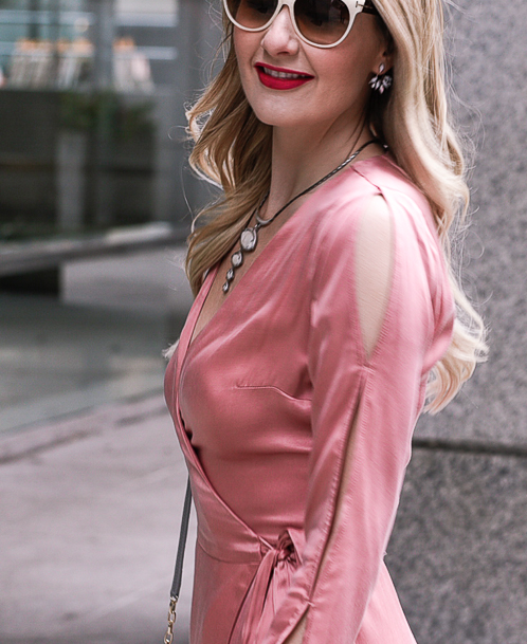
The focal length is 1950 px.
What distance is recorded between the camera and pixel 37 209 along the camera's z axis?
11.8 meters

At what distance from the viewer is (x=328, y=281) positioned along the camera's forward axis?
7.16ft

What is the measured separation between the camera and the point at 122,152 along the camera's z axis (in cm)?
1304

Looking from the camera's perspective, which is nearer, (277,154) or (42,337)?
(277,154)

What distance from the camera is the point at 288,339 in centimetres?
227

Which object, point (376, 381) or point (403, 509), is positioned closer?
point (376, 381)

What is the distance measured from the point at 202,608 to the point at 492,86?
309 cm

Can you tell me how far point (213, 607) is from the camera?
2391 millimetres

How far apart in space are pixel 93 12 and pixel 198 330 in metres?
10.3

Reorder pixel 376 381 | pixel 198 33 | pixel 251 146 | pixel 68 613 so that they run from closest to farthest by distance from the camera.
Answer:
pixel 376 381, pixel 251 146, pixel 68 613, pixel 198 33

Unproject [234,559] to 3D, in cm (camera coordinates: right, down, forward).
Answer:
(-4, 29, 235)

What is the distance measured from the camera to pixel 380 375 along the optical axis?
2150 millimetres

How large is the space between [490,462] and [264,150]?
9.13 ft

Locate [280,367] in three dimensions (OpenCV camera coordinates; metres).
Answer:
(0.02, 0.05, 2.27)

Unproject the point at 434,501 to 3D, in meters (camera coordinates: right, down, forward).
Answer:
(0.47, 0.50, 5.37)

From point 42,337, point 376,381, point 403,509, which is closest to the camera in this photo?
point 376,381

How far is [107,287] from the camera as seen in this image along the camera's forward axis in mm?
12687

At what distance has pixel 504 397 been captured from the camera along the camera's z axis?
17.4 ft

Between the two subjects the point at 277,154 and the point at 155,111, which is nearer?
the point at 277,154

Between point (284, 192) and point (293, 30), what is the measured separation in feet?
0.73

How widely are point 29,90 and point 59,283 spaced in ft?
3.88

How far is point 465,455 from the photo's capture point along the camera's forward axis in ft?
17.5

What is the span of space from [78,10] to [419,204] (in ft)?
33.7
